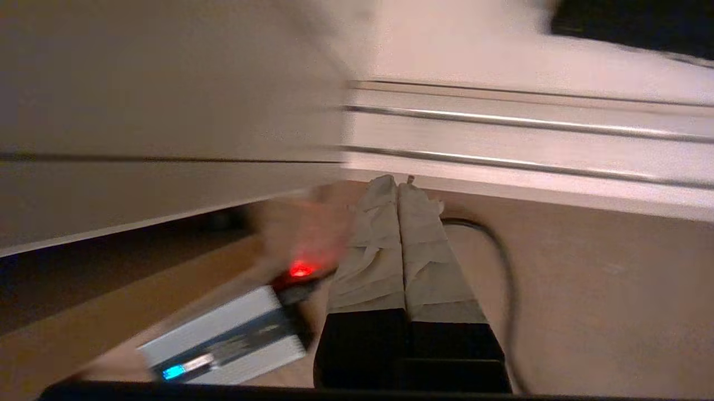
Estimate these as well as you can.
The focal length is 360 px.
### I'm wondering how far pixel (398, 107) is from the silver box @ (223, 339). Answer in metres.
Roughly 0.375 metres.

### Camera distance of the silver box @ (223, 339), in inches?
Roughly 19.1 inches.

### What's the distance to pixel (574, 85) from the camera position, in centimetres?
Roughly 35.7 centimetres.

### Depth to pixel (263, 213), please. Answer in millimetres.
Roughly 509 millimetres.

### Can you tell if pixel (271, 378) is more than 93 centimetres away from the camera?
No.

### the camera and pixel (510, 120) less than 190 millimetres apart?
No.

